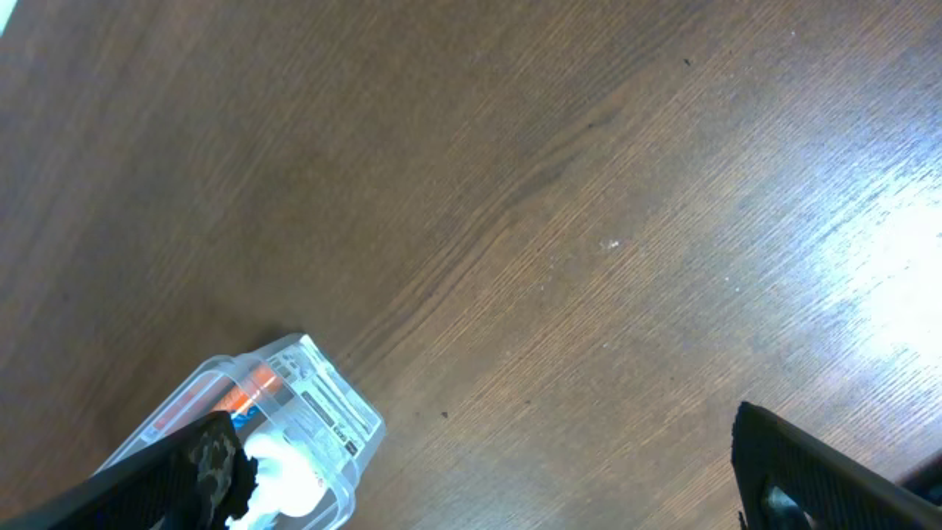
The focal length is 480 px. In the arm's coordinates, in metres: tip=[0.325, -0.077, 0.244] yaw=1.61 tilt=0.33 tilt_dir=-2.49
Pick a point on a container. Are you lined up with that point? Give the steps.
Container: pixel (312, 429)
Spot straight below the gripper: (536, 256)
Gap right in the image ~ -0.140 m
Gap up in the image ~ -0.111 m
Image right, in the arm's axes = (cos(yaw), sin(yaw)) = (cos(1.61), sin(1.61)) = (-0.039, 0.999)
Image up, in the arm's axes = (-sin(yaw), cos(yaw)) = (-0.999, -0.039)
Move = gap right * image right + gap up * image up = -0.140 * (-0.039, 0.999) + (-0.111) * (-0.999, -0.039) = (0.116, -0.136) m
Target = tip + move = (0.325, -0.077) + (0.116, -0.136) = (0.441, -0.213) m
Distance to move = sqrt(0.116**2 + (-0.136)**2) = 0.179 m
Lined up (within 0.02 m)? 0.179 >= 0.02, so no
